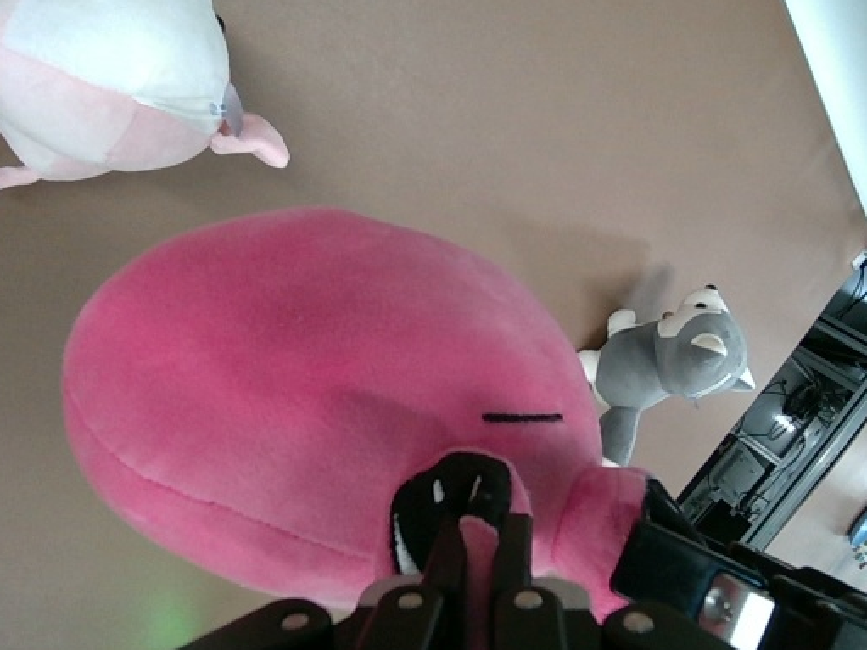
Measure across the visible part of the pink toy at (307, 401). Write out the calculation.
Real size ≈ 16.9 cm
Endpoints: (67, 356), (600, 458)
Size in the image = sqrt((600 - 67)^2 + (458 - 356)^2) = 543 px
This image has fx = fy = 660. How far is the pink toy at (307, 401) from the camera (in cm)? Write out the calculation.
Depth = focal length * real size / size in the image = 660 * 16.9 / 543 = 20.5 cm
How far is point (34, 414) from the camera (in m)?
0.483
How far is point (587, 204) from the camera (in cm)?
72.0
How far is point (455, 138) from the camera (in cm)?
58.1
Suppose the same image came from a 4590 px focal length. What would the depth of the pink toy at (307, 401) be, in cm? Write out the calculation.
Depth = focal length * real size / size in the image = 4590 * 16.9 / 543 = 142.9 cm
